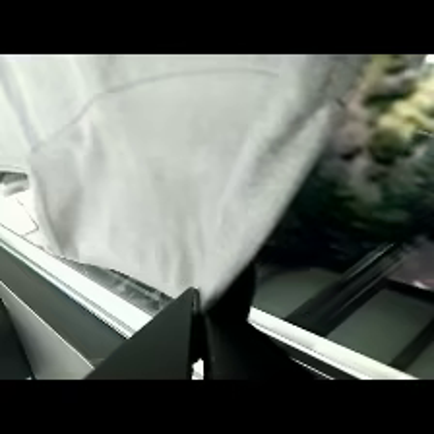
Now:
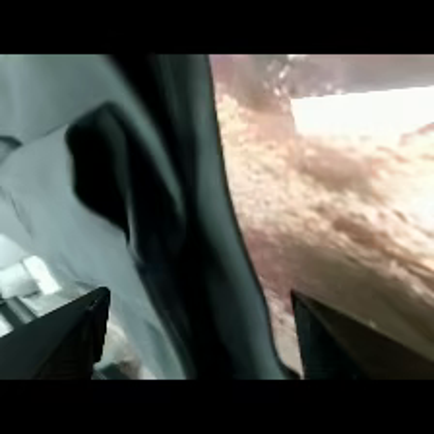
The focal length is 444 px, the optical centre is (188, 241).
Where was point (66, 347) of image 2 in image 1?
on the gripper
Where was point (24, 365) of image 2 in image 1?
on the gripper
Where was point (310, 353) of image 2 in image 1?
on the gripper
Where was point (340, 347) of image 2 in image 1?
on the gripper
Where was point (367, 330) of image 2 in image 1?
on the gripper
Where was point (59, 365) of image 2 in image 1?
on the gripper
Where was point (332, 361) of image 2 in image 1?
on the gripper
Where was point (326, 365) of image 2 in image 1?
on the gripper
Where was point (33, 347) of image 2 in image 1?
on the gripper
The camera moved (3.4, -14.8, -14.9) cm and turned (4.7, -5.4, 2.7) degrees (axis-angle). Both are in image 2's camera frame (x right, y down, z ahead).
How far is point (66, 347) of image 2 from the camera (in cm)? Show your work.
Same point in image 1: it moves with the camera, so can't triangulate
Estimated depth ≈ 12.8 cm
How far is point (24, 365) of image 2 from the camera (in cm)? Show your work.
Same point in image 1: it moves with the camera, so can't triangulate
Estimated depth ≈ 10.5 cm
